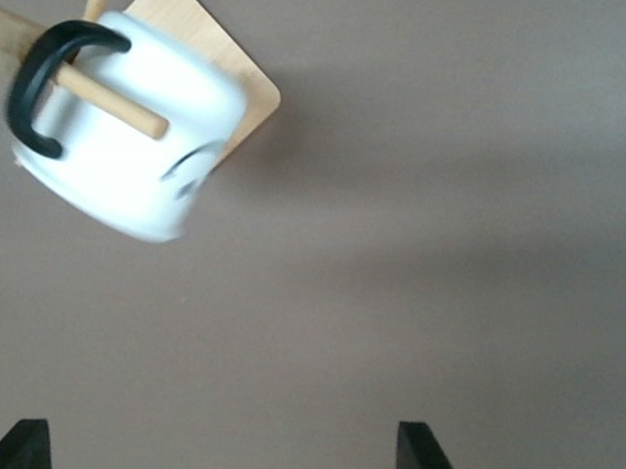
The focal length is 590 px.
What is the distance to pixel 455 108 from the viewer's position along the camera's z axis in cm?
55.0

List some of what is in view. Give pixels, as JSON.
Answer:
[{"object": "cup", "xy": [129, 132]}]

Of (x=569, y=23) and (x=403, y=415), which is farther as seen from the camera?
(x=403, y=415)

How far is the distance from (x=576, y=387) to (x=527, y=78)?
0.30m

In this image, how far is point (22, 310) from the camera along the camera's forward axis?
22.72 inches

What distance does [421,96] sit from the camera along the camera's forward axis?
1.798 feet

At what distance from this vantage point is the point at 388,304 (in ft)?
1.89

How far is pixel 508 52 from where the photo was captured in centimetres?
54.3

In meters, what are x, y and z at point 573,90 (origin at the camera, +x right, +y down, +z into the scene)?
(0.233, -0.130, 0.548)

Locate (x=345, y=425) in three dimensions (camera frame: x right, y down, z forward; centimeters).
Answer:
(3.2, 19.1, 59.4)

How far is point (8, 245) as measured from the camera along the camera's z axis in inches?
22.33

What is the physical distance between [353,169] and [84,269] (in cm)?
28.3

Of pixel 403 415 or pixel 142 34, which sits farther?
pixel 403 415

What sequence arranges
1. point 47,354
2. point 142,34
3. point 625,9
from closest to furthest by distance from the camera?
point 142,34
point 625,9
point 47,354

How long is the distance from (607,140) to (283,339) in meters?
0.35

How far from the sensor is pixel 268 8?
53.7 cm

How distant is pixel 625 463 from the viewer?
599 mm

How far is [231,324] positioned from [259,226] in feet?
0.33
